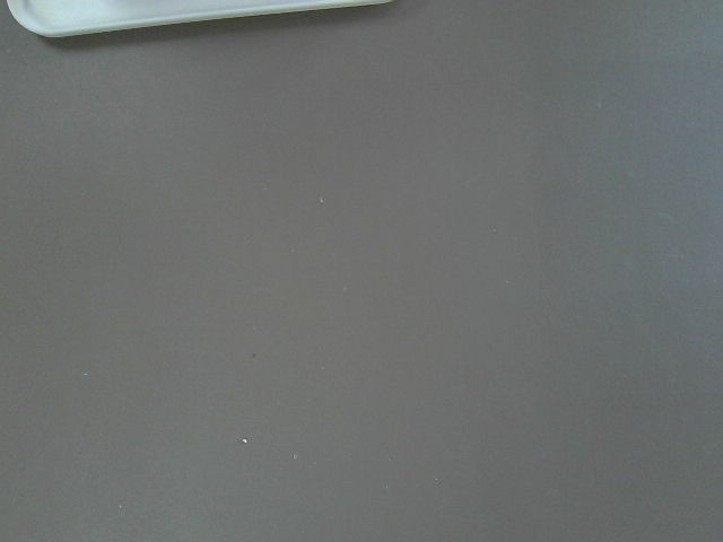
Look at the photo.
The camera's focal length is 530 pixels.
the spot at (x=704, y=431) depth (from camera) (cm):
36.4
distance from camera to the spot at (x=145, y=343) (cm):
38.0
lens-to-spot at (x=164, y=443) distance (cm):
37.7
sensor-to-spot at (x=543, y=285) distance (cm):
37.1
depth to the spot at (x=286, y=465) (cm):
37.3
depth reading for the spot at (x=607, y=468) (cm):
36.6
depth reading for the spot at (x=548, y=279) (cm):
37.1
